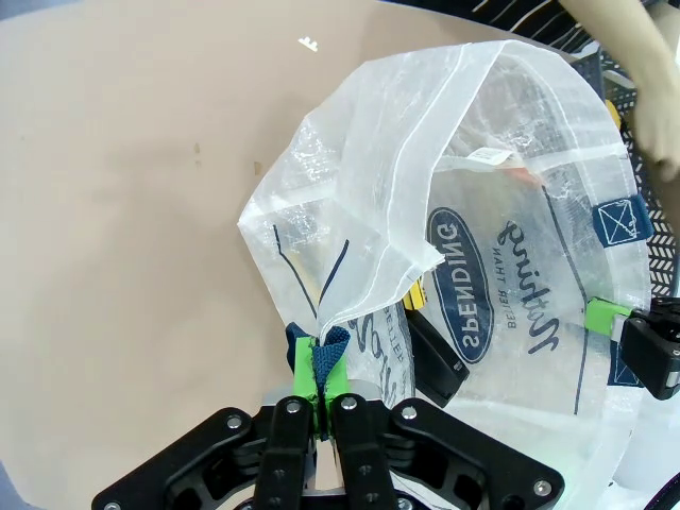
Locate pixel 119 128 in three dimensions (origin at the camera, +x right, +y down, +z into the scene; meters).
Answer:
(-0.212, -0.135, 0.296)

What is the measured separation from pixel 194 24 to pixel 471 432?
15.53 inches

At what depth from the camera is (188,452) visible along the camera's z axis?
88 mm

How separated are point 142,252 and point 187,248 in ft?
0.143

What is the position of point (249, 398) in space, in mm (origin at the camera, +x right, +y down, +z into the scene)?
(-102, 130, 373)

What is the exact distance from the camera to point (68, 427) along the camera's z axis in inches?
12.43

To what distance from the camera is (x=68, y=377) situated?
12.27 inches

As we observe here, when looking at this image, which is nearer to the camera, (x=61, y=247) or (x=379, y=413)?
(x=379, y=413)

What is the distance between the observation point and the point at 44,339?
0.299 meters

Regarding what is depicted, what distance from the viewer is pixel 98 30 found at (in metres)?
0.267

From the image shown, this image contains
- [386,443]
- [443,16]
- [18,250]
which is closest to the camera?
[386,443]

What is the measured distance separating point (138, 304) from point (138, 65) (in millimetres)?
230

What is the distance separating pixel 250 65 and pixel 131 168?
148 mm

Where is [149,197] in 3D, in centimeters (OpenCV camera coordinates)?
(-18.2, -7.0, 31.6)

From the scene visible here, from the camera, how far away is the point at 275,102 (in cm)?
33.6

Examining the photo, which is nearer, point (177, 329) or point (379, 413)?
point (379, 413)

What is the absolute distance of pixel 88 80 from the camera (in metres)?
0.276

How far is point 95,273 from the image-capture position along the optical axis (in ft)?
1.016

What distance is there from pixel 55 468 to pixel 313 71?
0.527 m

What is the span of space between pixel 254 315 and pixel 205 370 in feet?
0.250

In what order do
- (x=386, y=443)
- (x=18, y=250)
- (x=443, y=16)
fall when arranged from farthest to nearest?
(x=443, y=16), (x=18, y=250), (x=386, y=443)

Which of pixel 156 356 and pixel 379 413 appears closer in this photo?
pixel 379 413

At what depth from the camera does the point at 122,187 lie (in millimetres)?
306
